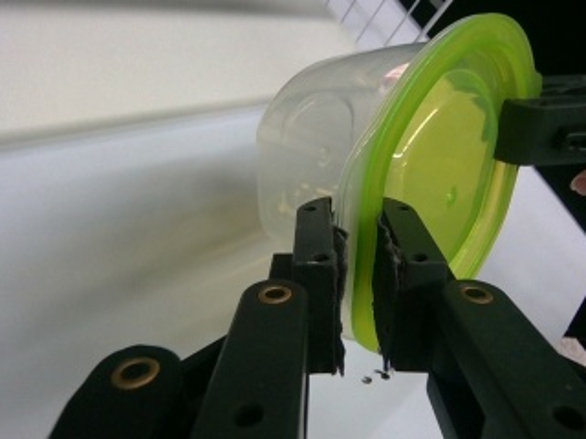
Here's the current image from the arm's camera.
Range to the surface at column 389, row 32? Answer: 47.7 cm.
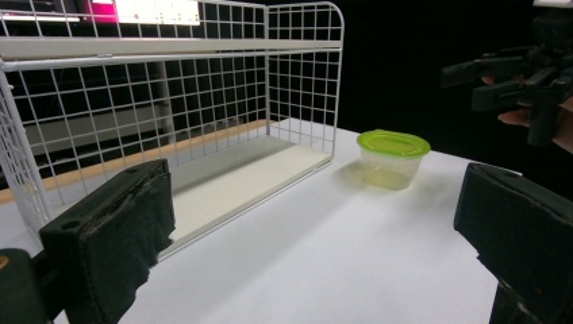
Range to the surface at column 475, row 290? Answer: 26.4 cm.
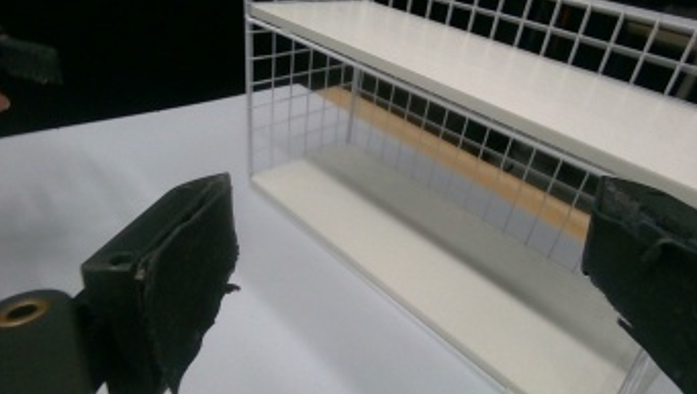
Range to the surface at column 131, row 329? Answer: 6.5 cm.
